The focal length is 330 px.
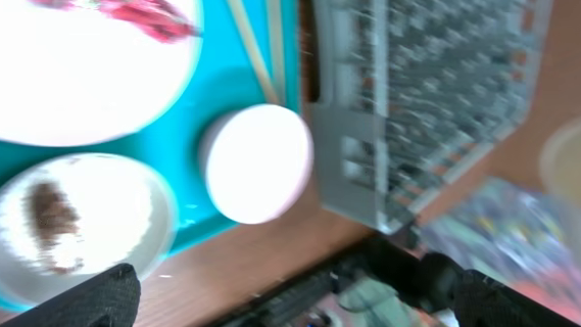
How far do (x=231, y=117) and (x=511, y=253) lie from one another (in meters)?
0.938

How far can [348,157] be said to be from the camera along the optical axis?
0.397m

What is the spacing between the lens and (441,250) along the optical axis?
1063mm

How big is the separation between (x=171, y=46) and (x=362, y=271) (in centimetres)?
43.9

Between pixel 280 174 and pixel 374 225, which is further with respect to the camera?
pixel 374 225

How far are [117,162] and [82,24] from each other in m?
0.105

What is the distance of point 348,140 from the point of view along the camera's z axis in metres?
0.385

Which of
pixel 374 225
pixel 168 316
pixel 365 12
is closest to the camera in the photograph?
pixel 365 12

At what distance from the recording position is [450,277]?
44.9 centimetres

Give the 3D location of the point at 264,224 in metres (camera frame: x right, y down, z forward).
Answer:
(-0.032, 0.076, 0.414)

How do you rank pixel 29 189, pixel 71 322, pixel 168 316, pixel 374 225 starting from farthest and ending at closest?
pixel 374 225
pixel 168 316
pixel 29 189
pixel 71 322

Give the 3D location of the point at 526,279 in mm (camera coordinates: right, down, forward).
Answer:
(646, 318, 882)

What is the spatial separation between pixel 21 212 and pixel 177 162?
12.0cm

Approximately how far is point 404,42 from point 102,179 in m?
0.413

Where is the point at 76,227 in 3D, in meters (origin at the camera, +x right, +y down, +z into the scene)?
(-0.168, 0.050, 0.261)

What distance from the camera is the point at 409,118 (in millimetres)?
507

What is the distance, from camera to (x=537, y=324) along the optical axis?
6.3 cm

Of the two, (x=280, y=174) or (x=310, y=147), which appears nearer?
(x=280, y=174)

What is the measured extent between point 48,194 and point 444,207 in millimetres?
749

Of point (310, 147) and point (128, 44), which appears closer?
point (128, 44)

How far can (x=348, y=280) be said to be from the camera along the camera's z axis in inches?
21.04

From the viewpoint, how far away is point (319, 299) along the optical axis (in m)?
0.499

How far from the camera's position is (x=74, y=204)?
0.853ft
